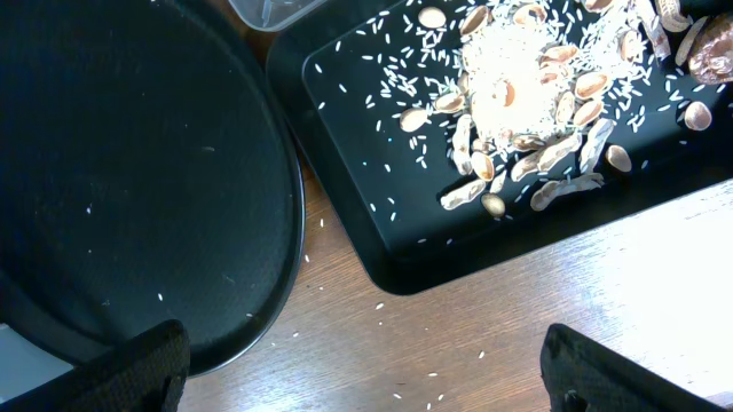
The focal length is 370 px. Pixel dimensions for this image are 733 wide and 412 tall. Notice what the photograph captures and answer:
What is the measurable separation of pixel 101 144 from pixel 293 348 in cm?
23.9

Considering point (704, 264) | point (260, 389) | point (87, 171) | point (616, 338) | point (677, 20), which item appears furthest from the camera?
point (260, 389)

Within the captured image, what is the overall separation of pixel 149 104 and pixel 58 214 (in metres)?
0.145

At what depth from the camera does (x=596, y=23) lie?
0.228 metres

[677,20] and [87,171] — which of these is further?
[87,171]

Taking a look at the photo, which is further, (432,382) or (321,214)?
(432,382)

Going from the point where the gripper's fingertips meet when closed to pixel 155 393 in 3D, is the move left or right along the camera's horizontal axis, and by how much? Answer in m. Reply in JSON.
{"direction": "left", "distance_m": 0.046}

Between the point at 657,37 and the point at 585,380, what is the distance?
244mm

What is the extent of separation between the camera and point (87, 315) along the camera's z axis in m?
0.359

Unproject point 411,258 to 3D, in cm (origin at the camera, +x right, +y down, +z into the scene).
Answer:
(3.8, 4.1, 28.8)

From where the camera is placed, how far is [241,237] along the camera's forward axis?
307 millimetres

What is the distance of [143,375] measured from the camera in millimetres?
77

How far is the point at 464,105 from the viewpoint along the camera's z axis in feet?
0.824

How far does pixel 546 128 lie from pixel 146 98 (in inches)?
11.69

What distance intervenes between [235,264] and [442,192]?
0.182m

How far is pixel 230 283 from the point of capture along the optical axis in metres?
0.320

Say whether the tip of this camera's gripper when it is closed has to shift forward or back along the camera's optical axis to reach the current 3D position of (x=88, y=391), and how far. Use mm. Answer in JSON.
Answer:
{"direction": "back", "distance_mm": 33}

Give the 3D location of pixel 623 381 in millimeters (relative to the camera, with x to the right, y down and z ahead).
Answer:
(46, 32, 66)

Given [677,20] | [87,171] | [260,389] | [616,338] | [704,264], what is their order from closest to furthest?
1. [677,20]
2. [704,264]
3. [616,338]
4. [87,171]
5. [260,389]

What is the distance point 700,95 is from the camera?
0.752 ft

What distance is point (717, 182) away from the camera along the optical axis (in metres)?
0.215

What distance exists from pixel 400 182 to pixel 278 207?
0.097m

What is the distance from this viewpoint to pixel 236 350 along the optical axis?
0.323 meters

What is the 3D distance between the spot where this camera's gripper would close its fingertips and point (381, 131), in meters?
0.193

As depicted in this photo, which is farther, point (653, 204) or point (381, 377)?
point (381, 377)

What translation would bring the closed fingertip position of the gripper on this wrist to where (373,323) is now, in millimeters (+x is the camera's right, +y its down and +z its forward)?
(9, 65, 218)

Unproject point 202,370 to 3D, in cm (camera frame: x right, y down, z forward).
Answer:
(-14.5, 14.9, 33.2)
